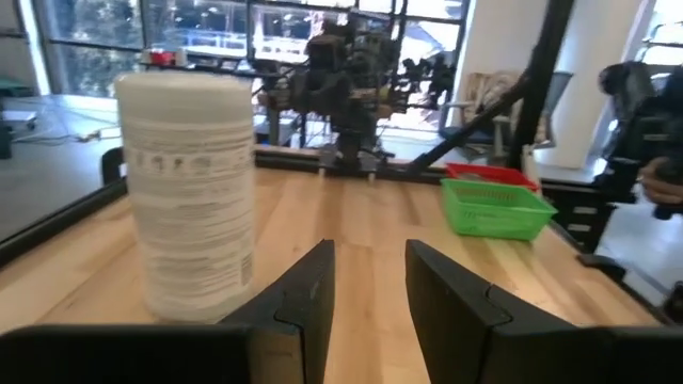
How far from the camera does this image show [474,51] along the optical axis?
3.930 meters

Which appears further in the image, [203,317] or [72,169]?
[72,169]

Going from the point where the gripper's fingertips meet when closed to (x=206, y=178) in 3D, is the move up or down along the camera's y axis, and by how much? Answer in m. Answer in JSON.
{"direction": "up", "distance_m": 0.032}

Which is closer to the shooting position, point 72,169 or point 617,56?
point 72,169

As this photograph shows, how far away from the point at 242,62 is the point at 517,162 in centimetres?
406.6

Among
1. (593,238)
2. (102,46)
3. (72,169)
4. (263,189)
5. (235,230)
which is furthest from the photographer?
(102,46)

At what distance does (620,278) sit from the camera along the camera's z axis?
1.516ft

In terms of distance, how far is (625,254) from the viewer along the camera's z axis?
2.390 m

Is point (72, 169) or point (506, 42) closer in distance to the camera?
point (72, 169)

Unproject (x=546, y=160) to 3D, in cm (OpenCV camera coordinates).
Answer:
(234.7, -40.2, 396.8)

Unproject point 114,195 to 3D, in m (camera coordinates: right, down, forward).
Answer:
(-0.367, 0.001, 0.550)

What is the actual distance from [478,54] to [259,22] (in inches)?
101.26

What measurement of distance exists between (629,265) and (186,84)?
288.9 cm

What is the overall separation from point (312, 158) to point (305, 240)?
0.352 m

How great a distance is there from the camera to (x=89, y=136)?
3.624 m

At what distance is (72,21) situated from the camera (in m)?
4.260

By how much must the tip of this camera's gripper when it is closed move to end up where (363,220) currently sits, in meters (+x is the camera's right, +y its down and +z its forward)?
(0.021, 0.021, 0.451)

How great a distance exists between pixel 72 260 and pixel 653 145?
992mm

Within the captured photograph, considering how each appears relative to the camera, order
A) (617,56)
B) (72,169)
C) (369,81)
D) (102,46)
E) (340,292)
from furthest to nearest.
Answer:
(102,46) → (617,56) → (72,169) → (369,81) → (340,292)

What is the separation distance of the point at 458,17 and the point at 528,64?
373.8 centimetres

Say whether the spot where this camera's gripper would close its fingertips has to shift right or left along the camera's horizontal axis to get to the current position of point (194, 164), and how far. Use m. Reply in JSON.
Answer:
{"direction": "left", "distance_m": 0.126}

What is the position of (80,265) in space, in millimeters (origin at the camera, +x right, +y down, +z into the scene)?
(-296, 79, 385)

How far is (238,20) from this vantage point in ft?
13.342

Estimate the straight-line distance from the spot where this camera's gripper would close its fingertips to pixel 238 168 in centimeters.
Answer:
21.5

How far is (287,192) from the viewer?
0.645 metres

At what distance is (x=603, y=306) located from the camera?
1.320ft

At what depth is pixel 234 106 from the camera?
275 millimetres
